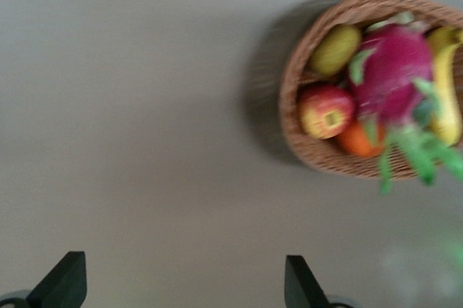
> Which side border of the image, right or left, has more space between it and the red apple?
left
> Which direction, right or left, would you tug the red apple to get it farther from the middle of the image?
right
